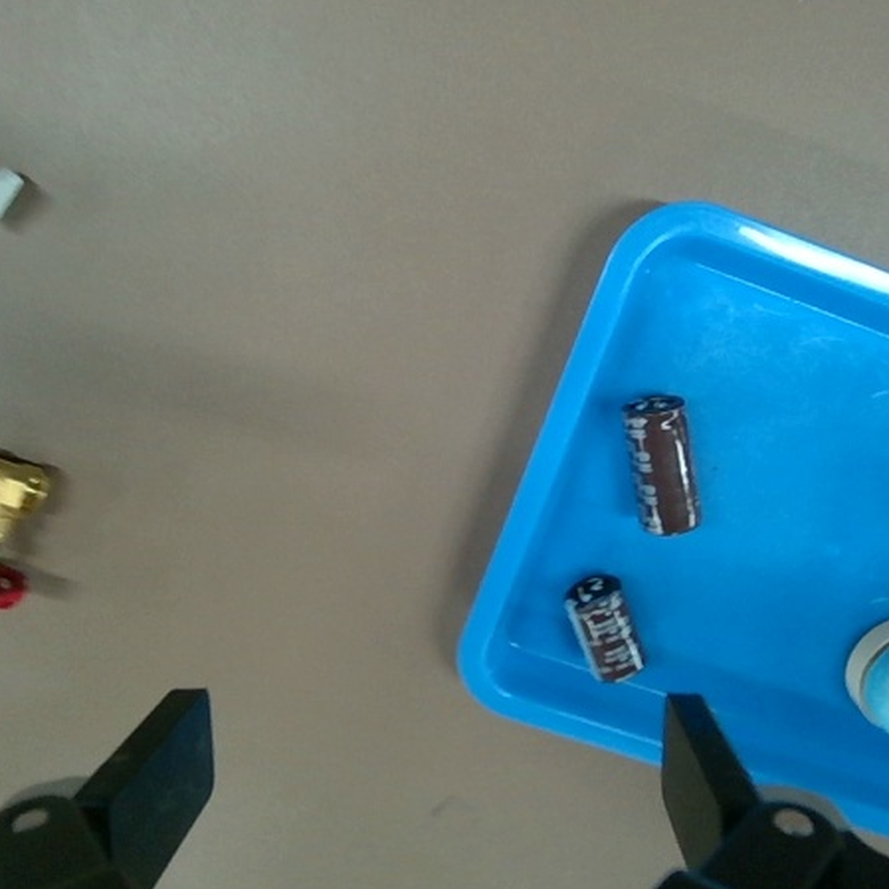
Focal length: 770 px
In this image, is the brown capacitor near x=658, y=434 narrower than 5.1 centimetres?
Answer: yep
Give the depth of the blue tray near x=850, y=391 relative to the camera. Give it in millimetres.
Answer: about 368 millimetres
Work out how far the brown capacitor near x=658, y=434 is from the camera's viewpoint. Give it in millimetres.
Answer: about 345 millimetres
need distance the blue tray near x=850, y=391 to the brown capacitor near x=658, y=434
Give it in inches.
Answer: about 4.0 inches
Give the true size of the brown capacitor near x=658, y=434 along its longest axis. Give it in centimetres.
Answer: about 6.5 centimetres
